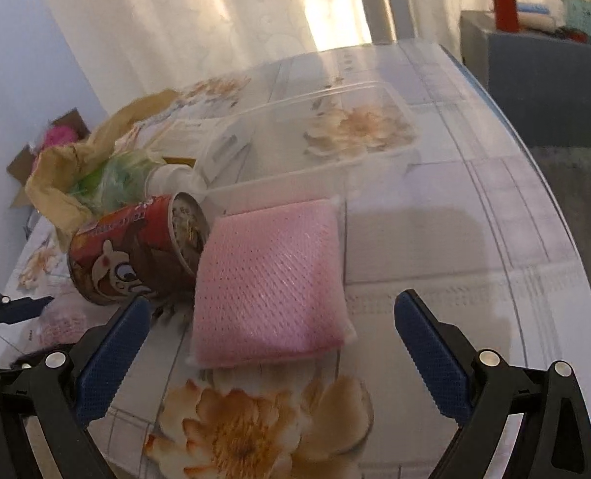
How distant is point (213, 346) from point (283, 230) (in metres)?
0.080

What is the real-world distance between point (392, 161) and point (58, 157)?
27.7 cm

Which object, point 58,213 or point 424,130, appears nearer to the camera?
point 58,213

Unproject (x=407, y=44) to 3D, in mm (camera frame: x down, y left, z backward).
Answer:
(-303, -184, -387)

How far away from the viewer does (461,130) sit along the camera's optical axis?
0.786ft

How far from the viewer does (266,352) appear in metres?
0.149

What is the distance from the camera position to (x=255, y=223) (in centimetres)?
19.0

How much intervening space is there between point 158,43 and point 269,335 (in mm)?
1290

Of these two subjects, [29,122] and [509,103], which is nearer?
[509,103]

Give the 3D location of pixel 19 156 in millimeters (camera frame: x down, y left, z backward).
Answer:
(-385, 1367, -1005)

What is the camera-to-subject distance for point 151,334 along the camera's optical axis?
0.616 feet

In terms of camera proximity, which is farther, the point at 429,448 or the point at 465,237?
the point at 465,237

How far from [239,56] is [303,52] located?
25.0cm

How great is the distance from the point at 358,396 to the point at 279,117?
0.293 m

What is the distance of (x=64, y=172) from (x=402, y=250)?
26.7cm

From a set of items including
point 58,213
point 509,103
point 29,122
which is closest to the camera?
point 58,213

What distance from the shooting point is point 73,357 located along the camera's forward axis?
64 mm

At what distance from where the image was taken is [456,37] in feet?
2.742

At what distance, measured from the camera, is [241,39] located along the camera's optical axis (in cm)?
95.0

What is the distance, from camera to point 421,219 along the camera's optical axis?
0.640 feet

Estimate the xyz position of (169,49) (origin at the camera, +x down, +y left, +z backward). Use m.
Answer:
(-0.769, 0.506, -0.983)

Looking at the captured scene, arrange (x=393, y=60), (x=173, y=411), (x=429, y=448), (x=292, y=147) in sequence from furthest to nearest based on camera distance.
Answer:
(x=393, y=60) → (x=292, y=147) → (x=173, y=411) → (x=429, y=448)

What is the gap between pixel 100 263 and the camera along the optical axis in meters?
0.160
